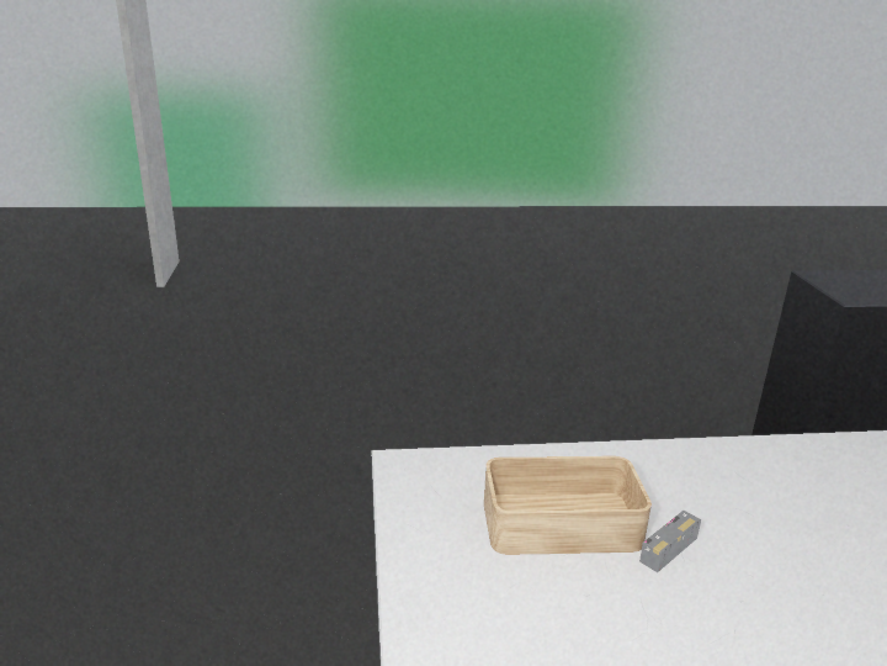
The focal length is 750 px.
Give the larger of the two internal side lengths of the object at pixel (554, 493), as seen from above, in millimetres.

157

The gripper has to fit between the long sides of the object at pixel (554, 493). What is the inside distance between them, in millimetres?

91

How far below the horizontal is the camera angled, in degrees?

25

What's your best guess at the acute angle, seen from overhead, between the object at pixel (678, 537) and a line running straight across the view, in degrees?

43

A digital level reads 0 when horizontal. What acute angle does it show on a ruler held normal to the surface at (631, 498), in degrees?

1

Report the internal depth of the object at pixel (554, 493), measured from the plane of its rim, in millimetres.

49

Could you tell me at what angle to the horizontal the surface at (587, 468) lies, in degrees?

90

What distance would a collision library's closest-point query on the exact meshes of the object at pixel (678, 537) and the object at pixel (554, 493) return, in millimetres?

9

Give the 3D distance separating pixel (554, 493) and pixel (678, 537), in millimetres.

149

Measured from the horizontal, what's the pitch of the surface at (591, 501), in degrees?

0

